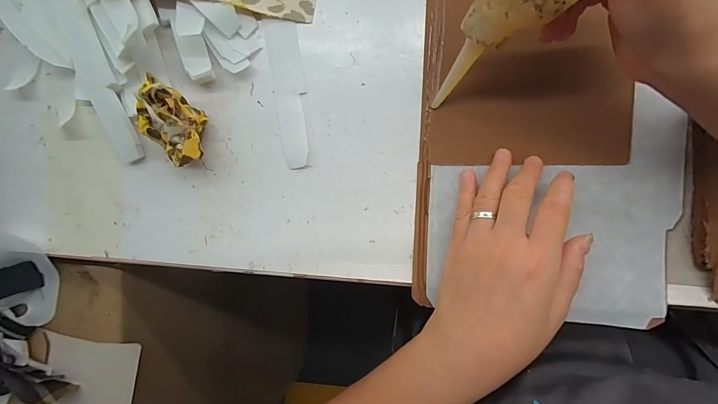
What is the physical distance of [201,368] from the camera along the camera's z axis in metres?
0.431

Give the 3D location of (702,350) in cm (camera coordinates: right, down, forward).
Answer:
(34.2, 14.8, 33.1)

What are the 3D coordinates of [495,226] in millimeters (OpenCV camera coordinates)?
(86, 16, 211)

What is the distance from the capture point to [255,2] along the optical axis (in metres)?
0.257

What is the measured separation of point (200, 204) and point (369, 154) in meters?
0.144

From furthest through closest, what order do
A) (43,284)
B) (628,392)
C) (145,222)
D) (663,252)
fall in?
1. (43,284)
2. (145,222)
3. (663,252)
4. (628,392)

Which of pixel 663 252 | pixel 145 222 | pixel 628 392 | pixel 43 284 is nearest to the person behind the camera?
pixel 628 392

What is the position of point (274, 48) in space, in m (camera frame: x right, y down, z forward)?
(-0.067, -0.121, 0.263)

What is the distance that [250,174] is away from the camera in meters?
0.269

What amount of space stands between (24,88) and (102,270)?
0.165 m

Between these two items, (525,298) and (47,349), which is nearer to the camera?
(525,298)

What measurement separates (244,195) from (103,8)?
0.558 feet

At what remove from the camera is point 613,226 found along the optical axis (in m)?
0.240

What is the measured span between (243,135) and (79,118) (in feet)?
0.451

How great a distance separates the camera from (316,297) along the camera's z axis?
38.24 inches

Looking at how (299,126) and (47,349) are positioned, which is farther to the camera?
(47,349)

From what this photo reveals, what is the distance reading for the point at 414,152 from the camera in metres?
0.256

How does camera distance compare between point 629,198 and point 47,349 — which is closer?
point 629,198

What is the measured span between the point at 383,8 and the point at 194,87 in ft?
0.533

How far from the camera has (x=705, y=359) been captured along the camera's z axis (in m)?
0.324

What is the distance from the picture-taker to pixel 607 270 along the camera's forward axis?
238 millimetres

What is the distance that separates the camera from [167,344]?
0.372 metres

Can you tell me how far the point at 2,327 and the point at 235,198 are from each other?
0.245m
